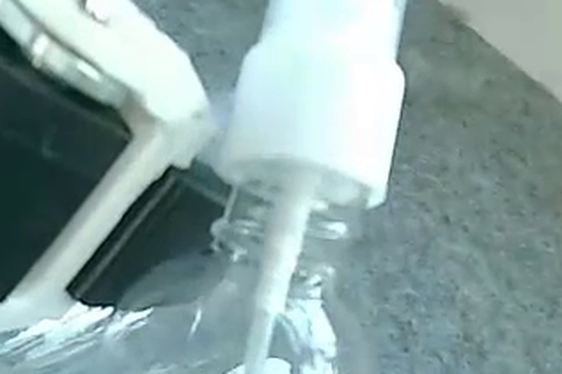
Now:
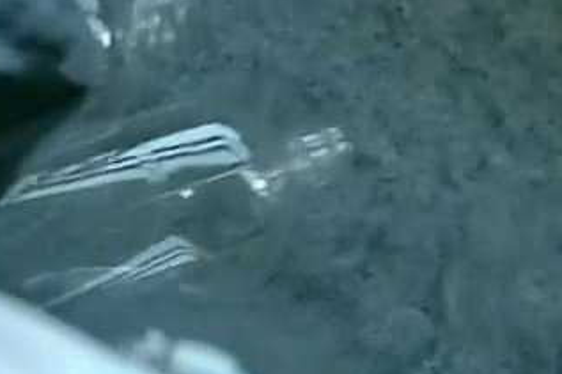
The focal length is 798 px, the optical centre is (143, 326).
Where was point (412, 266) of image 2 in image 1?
out of view
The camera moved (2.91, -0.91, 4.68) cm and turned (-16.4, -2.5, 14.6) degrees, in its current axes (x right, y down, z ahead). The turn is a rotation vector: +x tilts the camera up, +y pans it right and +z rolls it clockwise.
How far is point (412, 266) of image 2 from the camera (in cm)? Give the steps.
In image 1: out of view, so can't triangulate
Estimated depth ~ 19.1 cm
